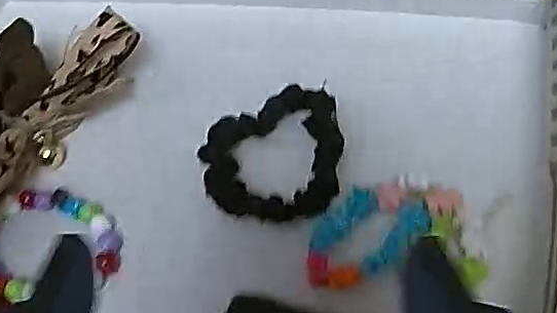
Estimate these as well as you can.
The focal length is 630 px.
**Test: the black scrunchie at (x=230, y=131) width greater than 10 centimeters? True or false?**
false

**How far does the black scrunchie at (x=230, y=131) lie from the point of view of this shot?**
approximately 26.8 centimeters

